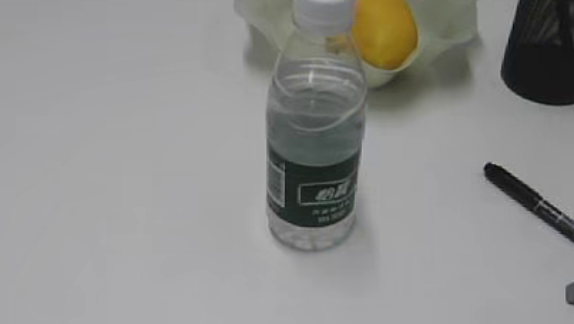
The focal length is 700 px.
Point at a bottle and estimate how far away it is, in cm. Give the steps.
Location: (318, 119)
Endpoints: (267, 112), (365, 112)
Size in pixels = 365 − 267 = 98 px
Real size ≈ 5.5 cm
Distance = focal length × real size ÷ size in pixels = 700 × 5.5 ÷ 98 = 39.3 cm
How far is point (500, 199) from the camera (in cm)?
49.8
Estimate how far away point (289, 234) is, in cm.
45.5
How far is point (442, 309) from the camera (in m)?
0.434
